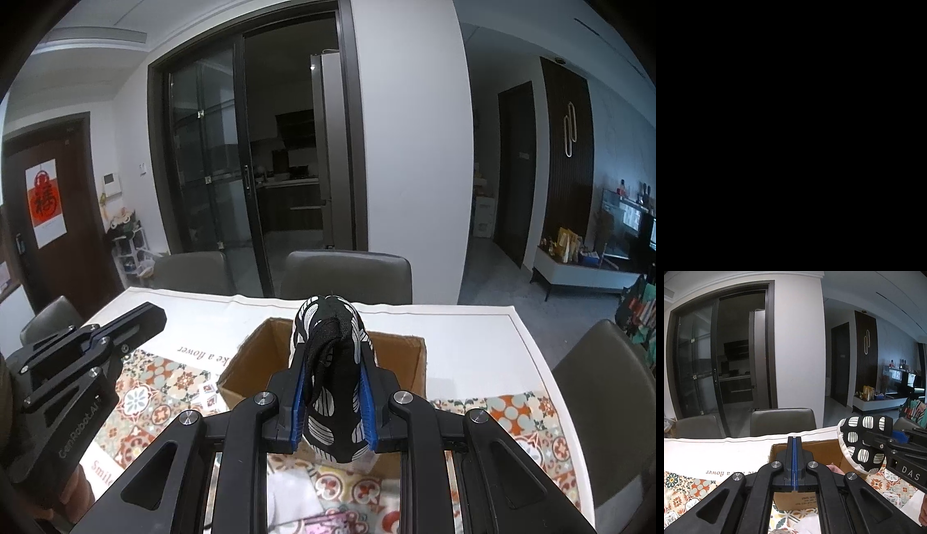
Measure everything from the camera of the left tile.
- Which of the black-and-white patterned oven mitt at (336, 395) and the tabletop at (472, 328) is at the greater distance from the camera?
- The tabletop
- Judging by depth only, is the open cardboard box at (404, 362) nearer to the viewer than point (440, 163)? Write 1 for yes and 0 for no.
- 1
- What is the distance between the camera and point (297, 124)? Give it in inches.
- ~116.2 in
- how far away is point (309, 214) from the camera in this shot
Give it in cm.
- ~333.3 cm
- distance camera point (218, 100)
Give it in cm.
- ~121.7 cm
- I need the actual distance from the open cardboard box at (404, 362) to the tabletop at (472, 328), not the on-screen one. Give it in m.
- ~0.297 m
